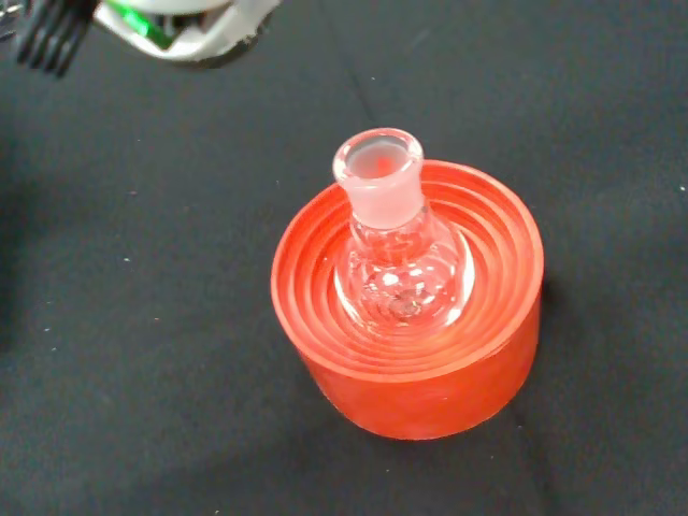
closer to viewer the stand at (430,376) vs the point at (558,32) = stand at (430,376)
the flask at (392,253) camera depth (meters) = 0.217
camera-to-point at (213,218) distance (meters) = 0.330
